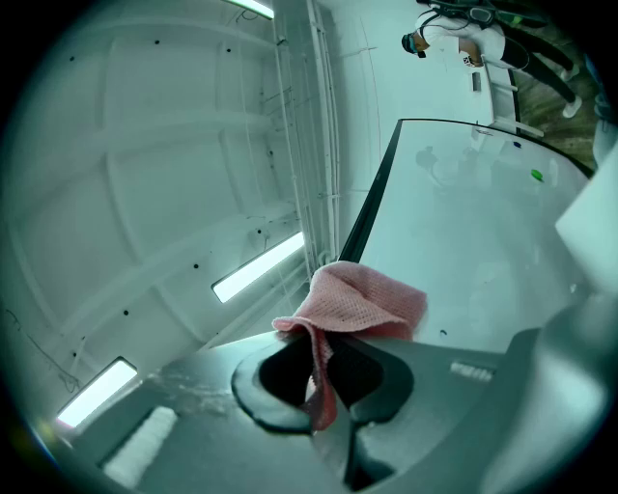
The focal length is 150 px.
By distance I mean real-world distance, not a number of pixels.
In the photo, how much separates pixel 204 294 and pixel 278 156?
2482mm

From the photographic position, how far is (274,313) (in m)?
2.47

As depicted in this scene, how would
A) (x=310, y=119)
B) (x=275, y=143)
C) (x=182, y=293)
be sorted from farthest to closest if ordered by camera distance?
(x=275, y=143) > (x=310, y=119) > (x=182, y=293)

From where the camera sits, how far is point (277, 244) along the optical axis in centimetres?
154.2

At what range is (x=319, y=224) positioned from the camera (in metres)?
2.74

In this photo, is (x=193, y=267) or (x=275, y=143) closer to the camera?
(x=193, y=267)

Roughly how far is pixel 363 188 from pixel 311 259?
1610 millimetres

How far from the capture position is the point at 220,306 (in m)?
1.86

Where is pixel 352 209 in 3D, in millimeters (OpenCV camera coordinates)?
(722, -770, 2583)

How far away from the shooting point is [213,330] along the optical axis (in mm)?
1775

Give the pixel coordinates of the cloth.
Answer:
(355, 306)

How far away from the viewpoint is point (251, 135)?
69.91 inches

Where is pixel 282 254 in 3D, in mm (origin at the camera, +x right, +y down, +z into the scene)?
(-347, 32, 1588)

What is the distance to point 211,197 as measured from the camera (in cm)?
159.8

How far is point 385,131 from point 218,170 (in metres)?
2.38

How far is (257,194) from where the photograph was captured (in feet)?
6.95

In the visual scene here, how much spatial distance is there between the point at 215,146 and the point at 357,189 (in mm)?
2249

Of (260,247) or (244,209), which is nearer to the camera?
(244,209)
